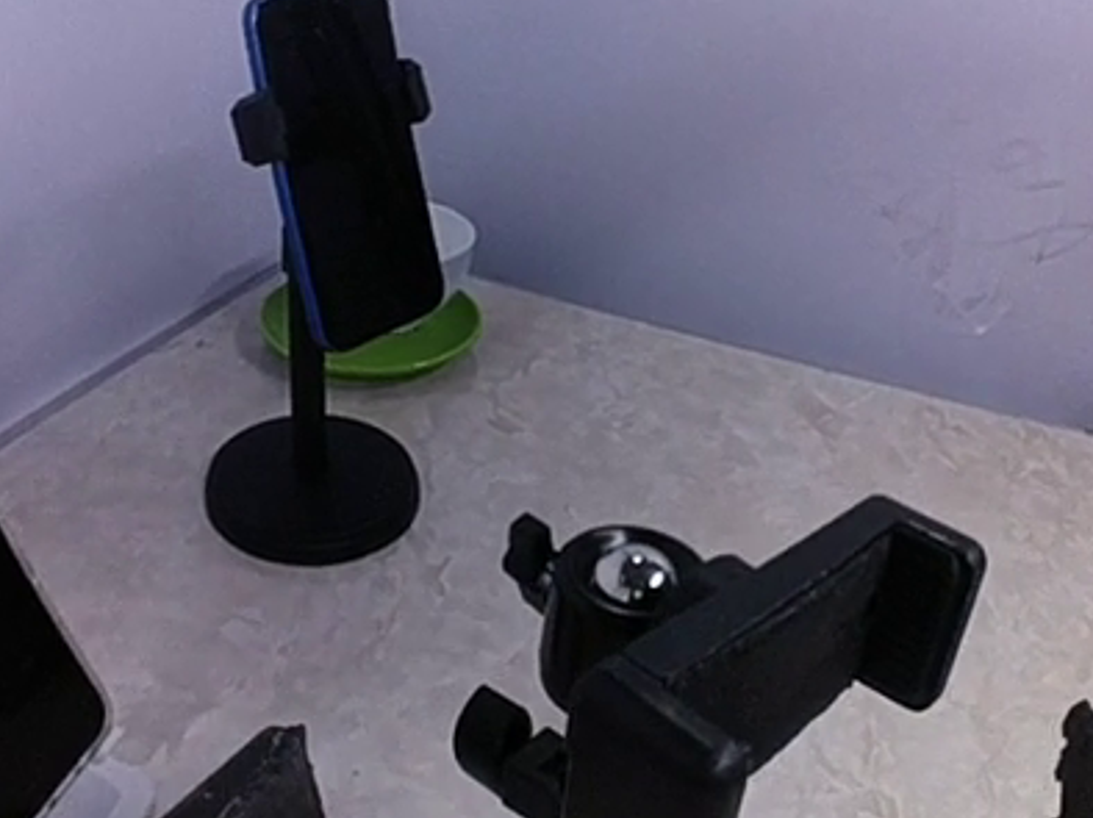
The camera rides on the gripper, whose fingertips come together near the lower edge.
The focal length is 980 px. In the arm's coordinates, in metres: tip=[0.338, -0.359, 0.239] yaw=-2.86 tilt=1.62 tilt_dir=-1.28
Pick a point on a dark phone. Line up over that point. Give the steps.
Dark phone: at (323, 51)
Going straight down, the gripper lands: below the image
Error right in the image: about -0.144 m
Error up in the image: about 0.306 m
Image right, in the arm's axes = (cos(yaw), sin(yaw)) = (cos(-2.86), sin(-2.86)) = (-0.961, -0.278)
Image up, in the arm's axes = (-sin(yaw), cos(yaw)) = (0.278, -0.961)
Move = error right * image right + error up * image up = -0.144 * (-0.961, -0.278) + 0.306 * (0.278, -0.961) = (0.223, -0.254) m
New position = tip + move = (0.338, -0.359) + (0.223, -0.254) = (0.561, -0.613) m
Length of the move = sqrt(0.223^2 + (-0.254)^2) = 0.338 m
Lined up to begin with (within 0.02 m)? 0.338 >= 0.02, so no
